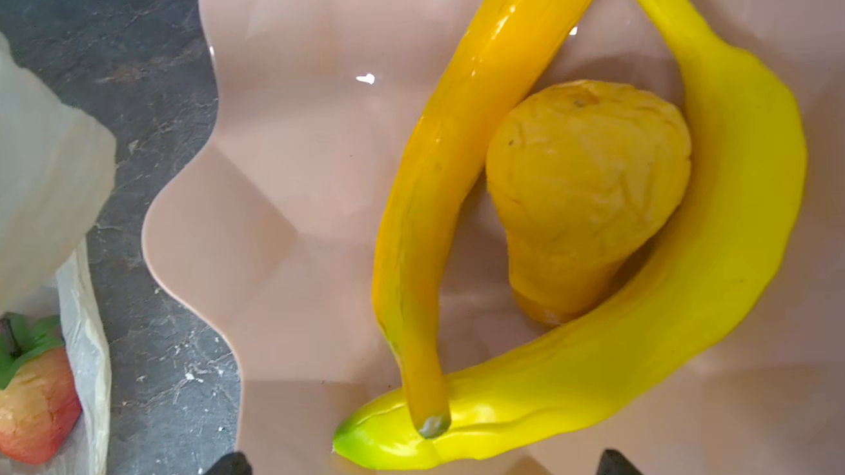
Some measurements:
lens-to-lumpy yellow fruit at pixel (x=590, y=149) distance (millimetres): 127
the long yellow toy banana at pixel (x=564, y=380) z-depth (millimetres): 138
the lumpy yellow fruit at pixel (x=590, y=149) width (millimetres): 56
